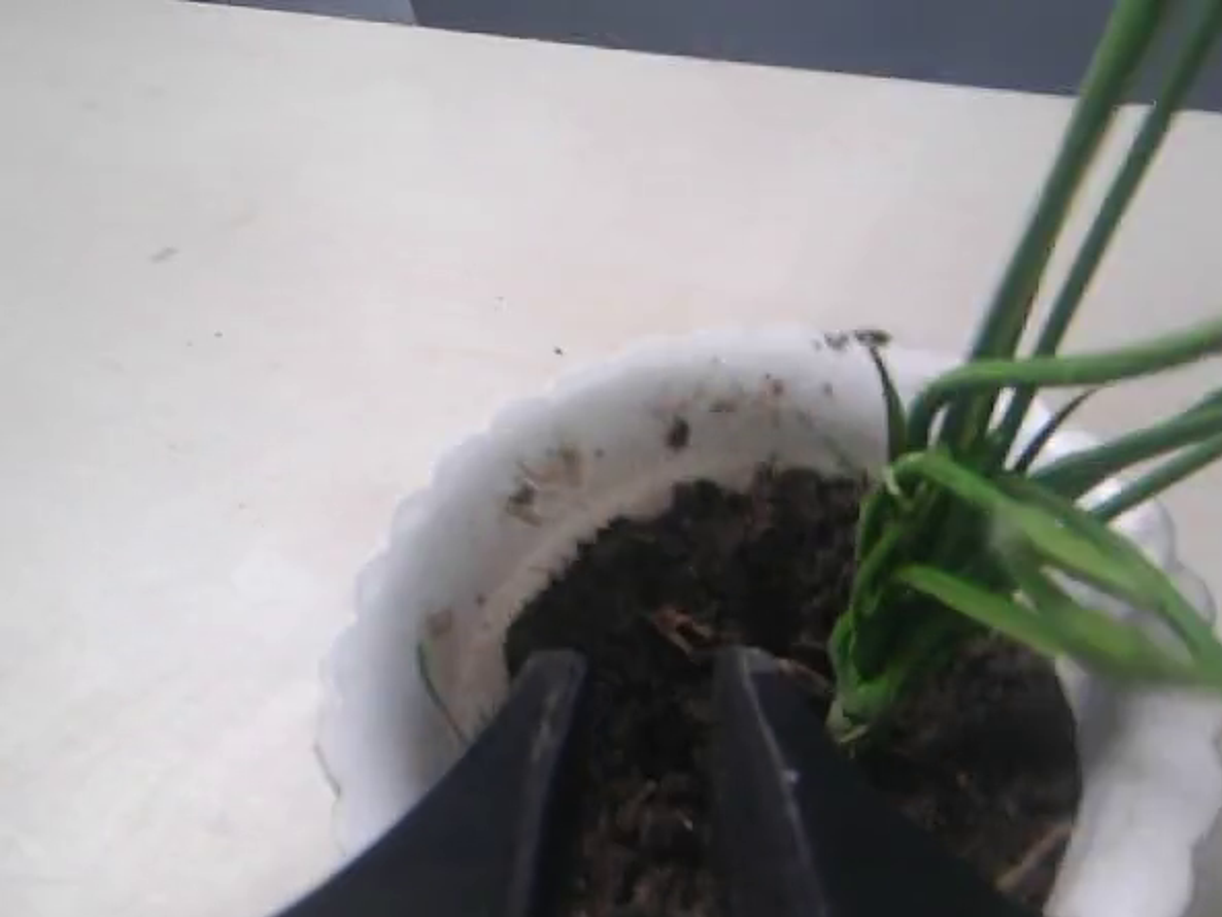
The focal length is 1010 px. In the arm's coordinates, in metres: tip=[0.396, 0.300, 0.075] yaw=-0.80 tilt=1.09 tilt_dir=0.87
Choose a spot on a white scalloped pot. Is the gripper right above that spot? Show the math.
White scalloped pot: pixel (580, 454)
Where the gripper would land: (705, 879)
Gap right in the image ≈ -0.017 m
Gap up in the image ≈ 0.066 m
Image right, in the arm's axes = (cos(yaw), sin(yaw)) = (cos(-0.80), sin(-0.80)) = (0.697, -0.717)
Image up, in the arm's axes = (-sin(yaw), cos(yaw)) = (0.717, 0.697)
Move = gap right * image right + gap up * image up = -0.017 * (0.697, -0.717) + 0.066 * (0.717, 0.697) = (0.035, 0.058) m
New position = tip + move = (0.396, 0.300) + (0.035, 0.058) = (0.431, 0.358) m
Distance to move = sqrt(0.035^2 + 0.058^2) = 0.068 m
Lined up (within 0.02 m)? 0.068 >= 0.02, so no
